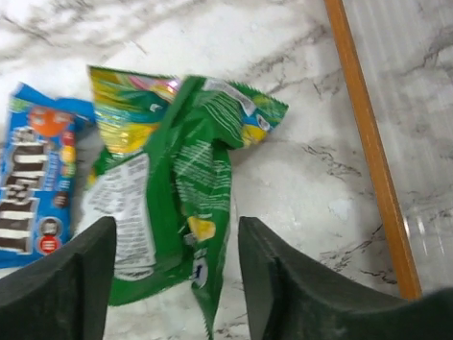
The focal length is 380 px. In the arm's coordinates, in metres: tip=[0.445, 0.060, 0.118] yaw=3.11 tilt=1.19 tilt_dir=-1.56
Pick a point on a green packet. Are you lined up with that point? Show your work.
Green packet: at (174, 205)
Where the gripper would land if lowered vertically: (190, 243)
Offset right in the image ≈ -0.008 m
Offset up in the image ≈ 0.019 m
Image right, in the arm's axes = (cos(yaw), sin(yaw)) = (cos(3.11), sin(3.11)) = (-1.000, 0.032)
Image up, in the arm's axes = (-sin(yaw), cos(yaw)) = (-0.032, -1.000)
Move = offset right × image right + offset up × image up = -0.008 × (-1.000, 0.032) + 0.019 × (-0.032, -1.000) = (0.007, -0.019) m
Goal = tip + move = (0.445, 0.060) + (0.007, -0.019) = (0.452, 0.041) m
Distance to move = √(0.007² + (-0.019)²) = 0.02025 m
Lined up (within 0.02 m)? 0.02025 ≥ 0.02, so no
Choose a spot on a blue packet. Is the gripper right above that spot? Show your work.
Blue packet: at (30, 185)
Where the gripper would land if lowered vertically: (190, 243)
Offset right in the image ≈ -0.102 m
Offset up in the image ≈ 0.040 m
Image right, in the arm's axes = (cos(yaw), sin(yaw)) = (cos(3.11), sin(3.11)) = (-1.000, 0.032)
Image up, in the arm's axes = (-sin(yaw), cos(yaw)) = (-0.032, -1.000)
Move = offset right × image right + offset up × image up = -0.102 × (-1.000, 0.032) + 0.040 × (-0.032, -1.000) = (0.101, -0.043) m
Goal = tip + move = (0.445, 0.060) + (0.101, -0.043) = (0.546, 0.017) m
Distance to move = √(0.101² + (-0.043)²) = 0.110 m
Lined up (within 0.02 m)? 0.110 ≥ 0.02, so no
